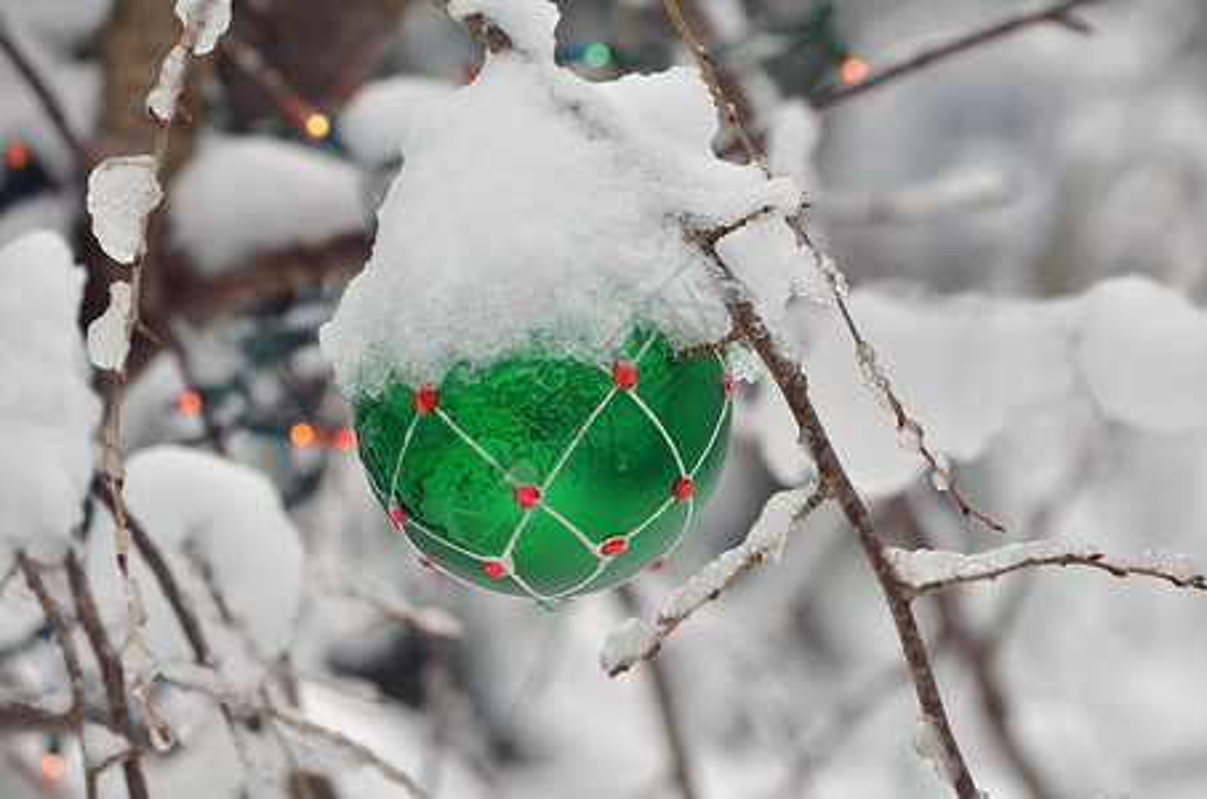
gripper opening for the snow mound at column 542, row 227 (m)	0.09
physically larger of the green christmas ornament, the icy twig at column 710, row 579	green christmas ornament
